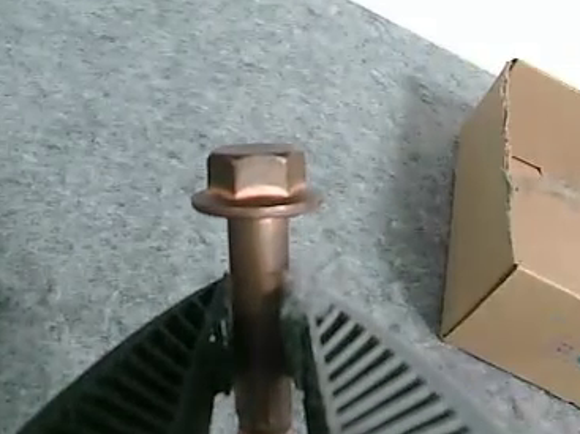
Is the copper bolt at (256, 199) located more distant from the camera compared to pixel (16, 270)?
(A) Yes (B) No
(B) No
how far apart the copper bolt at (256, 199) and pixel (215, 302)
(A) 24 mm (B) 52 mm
(A) 24 mm
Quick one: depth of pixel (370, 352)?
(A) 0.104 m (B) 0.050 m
(A) 0.104 m
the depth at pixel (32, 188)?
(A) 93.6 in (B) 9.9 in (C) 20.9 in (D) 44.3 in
(B) 9.9 in
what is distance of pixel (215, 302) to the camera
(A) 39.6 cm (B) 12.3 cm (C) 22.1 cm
(B) 12.3 cm
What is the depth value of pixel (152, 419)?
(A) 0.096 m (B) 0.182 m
(A) 0.096 m
